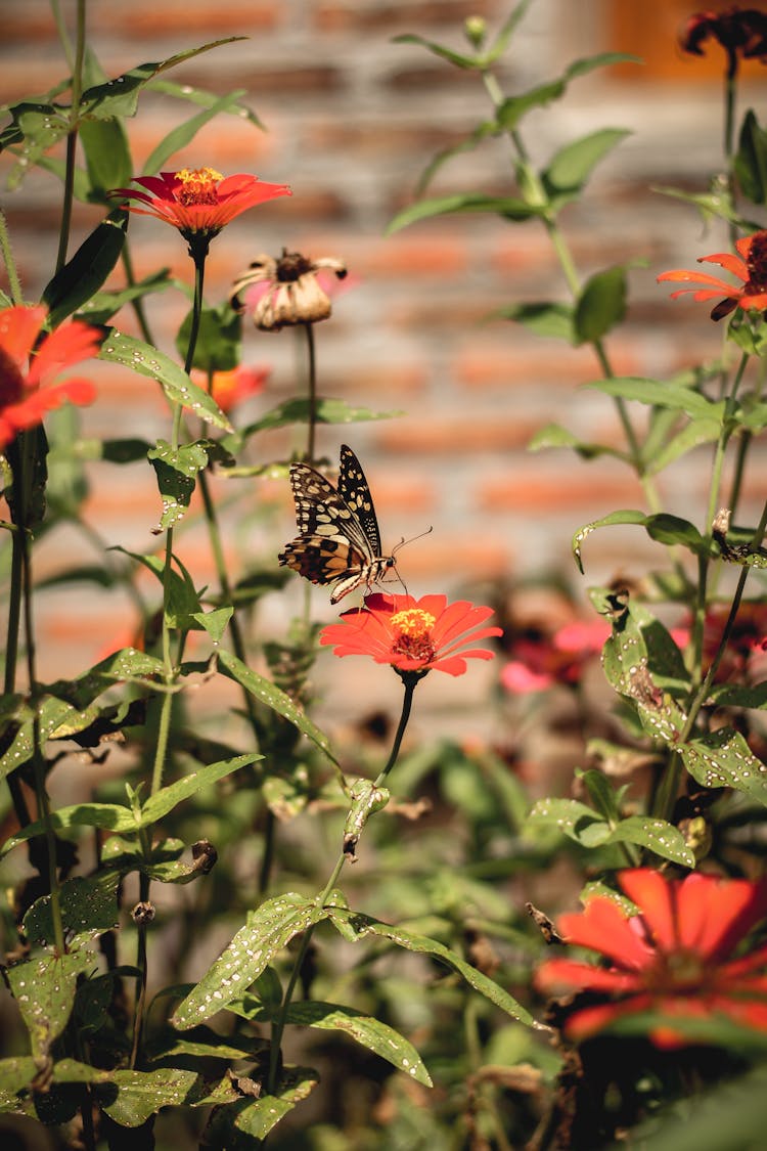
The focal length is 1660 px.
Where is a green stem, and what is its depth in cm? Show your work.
Location: (166, 659)
Endpoints: (131, 1061), (200, 245)
Apparent size = sqrt((200 - 131)**2 + (1061 - 245)**2) = 819 px
Actual size ~ 27.1 cm
Depth = focal length * actual size / apparent size = 1660 * 27.1 / 819 = 54.9 cm
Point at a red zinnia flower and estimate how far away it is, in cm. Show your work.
Location: (412, 632)
Endpoints: (322, 629), (499, 634)
Apparent size = sqrt((499 - 322)**2 + (634 - 629)**2) = 177 px
Actual size ~ 5.9 cm
Depth = focal length * actual size / apparent size = 1660 * 5.9 / 177 = 55.3 cm
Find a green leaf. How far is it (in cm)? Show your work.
Location: (433, 950)
Endpoints: (329, 908), (545, 1029)
Apparent size = sqrt((545 - 329)**2 + (1029 - 908)**2) = 248 px
Actual size ~ 7.8 cm
Depth = focal length * actual size / apparent size = 1660 * 7.8 / 248 = 52.2 cm
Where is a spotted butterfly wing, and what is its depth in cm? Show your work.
Location: (334, 528)
Endpoints: (342, 445), (347, 594)
Apparent size = sqrt((347 - 342)**2 + (594 - 445)**2) = 149 px
Actual size ~ 5.4 cm
Depth = focal length * actual size / apparent size = 1660 * 5.4 / 149 = 60.2 cm
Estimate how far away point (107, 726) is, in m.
0.559
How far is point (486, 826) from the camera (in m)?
0.809
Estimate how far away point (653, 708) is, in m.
0.553
